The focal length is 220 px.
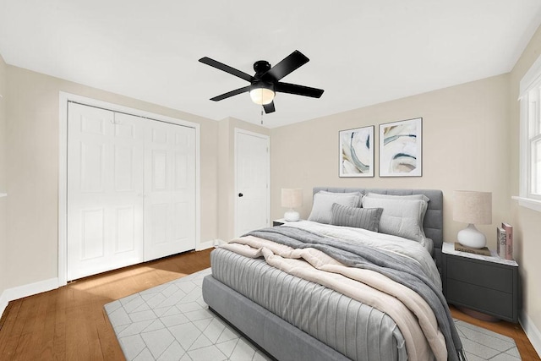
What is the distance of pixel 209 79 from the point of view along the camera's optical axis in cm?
260

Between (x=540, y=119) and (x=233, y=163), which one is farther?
(x=233, y=163)

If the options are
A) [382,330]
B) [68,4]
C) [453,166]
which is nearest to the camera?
[382,330]

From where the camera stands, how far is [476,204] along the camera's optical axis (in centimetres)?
219

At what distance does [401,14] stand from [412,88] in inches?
57.4

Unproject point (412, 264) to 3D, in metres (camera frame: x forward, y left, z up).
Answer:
(1.74, -1.11, -0.65)

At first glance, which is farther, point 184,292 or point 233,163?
point 233,163

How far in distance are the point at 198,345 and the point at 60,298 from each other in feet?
5.91

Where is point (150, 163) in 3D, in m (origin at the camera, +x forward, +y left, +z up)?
(3.40, 1.83, 0.26)

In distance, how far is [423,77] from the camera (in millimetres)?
2494

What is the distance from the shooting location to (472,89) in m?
2.57

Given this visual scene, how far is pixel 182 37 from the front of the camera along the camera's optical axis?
6.07 ft

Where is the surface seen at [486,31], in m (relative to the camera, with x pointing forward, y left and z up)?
(1.74, -1.69, 1.17)

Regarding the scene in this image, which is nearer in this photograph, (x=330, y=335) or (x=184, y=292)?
(x=330, y=335)

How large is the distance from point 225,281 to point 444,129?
3083mm

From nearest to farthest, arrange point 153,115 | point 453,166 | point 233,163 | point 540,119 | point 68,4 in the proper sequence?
1. point 68,4
2. point 540,119
3. point 453,166
4. point 153,115
5. point 233,163

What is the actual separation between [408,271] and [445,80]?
2.36m

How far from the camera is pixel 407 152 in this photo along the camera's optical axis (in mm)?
3029

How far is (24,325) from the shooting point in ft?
6.30

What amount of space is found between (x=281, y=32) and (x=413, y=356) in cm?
221

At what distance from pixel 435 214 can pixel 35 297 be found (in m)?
4.63

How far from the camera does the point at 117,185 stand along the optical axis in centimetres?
308

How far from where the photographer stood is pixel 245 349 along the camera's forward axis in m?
1.66
